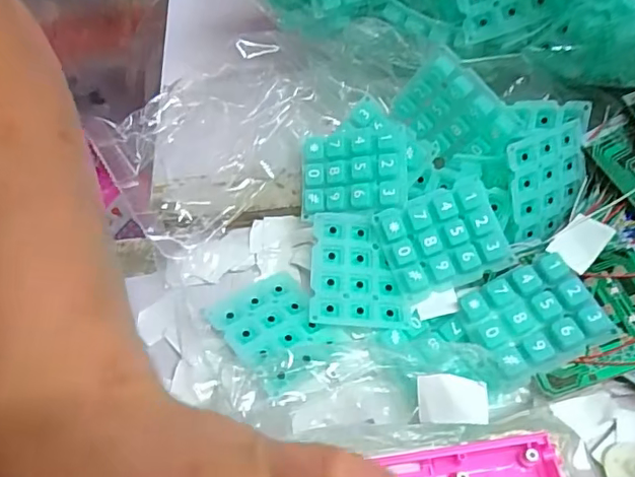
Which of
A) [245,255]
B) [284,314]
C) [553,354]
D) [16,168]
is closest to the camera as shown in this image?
[16,168]

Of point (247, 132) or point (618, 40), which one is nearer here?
point (618, 40)

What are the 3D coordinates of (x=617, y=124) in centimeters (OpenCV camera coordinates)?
(15.7, -6.0, 29.9)

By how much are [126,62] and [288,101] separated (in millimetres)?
804

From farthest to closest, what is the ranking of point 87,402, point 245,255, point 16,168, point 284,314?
point 245,255, point 284,314, point 16,168, point 87,402

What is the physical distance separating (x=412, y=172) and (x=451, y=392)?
4.72 inches

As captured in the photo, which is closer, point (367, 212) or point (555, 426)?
point (555, 426)

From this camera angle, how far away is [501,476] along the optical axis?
0.734 ft

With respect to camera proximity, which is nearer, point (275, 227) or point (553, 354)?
point (553, 354)

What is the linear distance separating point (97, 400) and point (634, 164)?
0.888 ft

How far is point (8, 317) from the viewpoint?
18.7cm

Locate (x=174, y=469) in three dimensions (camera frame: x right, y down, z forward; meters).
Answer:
(-0.042, 0.068, 0.168)

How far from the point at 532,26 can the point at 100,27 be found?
931mm

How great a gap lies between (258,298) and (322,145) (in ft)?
0.297

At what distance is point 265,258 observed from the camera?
32.0cm

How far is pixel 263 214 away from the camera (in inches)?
12.84

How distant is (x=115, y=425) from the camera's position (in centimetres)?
17.7

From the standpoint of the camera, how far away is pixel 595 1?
0.881 feet

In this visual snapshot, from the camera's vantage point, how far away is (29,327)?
0.188 meters

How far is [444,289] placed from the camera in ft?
0.940

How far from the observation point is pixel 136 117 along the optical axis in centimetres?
35.2

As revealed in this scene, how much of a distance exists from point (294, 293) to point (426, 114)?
119mm

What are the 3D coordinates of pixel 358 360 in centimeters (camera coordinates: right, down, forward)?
(2.0, 5.9, 27.7)
